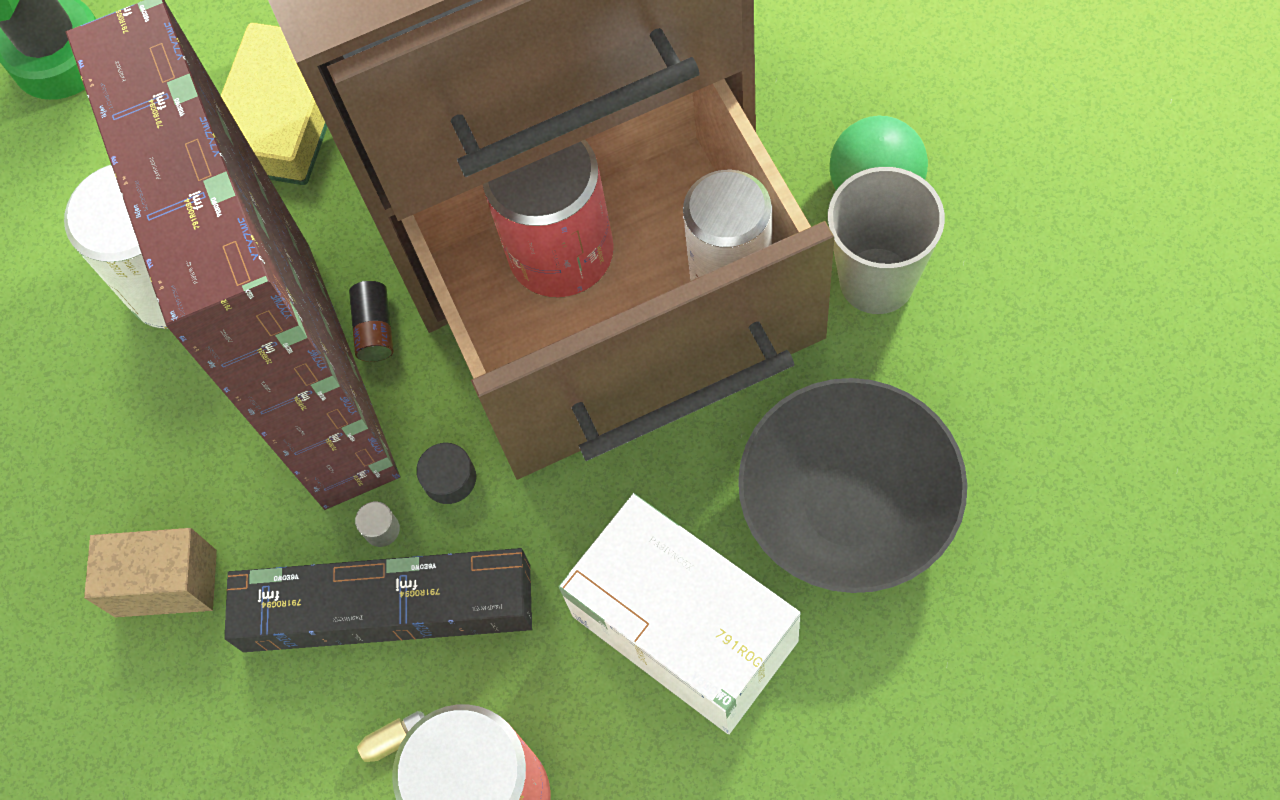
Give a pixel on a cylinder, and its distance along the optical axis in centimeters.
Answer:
(377, 524), 97.9 centimeters

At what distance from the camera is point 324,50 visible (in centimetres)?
76.3

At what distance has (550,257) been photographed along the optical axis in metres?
0.986

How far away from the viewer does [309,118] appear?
1.091 m

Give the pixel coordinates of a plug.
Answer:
(387, 738)

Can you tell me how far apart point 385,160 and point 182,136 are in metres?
0.111

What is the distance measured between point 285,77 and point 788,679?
0.560 m

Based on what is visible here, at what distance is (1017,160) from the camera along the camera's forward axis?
107.1cm

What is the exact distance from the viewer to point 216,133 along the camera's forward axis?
0.800 meters

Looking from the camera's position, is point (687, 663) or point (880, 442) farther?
point (880, 442)

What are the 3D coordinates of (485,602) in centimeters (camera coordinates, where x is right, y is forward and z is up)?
(-9.5, 93.9, -12.5)

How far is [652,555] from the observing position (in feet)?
2.968

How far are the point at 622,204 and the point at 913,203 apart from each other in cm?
20.6

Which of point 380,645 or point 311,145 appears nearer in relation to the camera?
point 380,645

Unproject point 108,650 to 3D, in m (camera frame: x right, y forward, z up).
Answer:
(-0.345, 0.986, -0.163)

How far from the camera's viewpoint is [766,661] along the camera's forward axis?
885 millimetres

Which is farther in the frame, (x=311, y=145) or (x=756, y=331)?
(x=311, y=145)

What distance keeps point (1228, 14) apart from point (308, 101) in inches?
26.34

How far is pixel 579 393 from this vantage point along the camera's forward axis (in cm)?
92.2
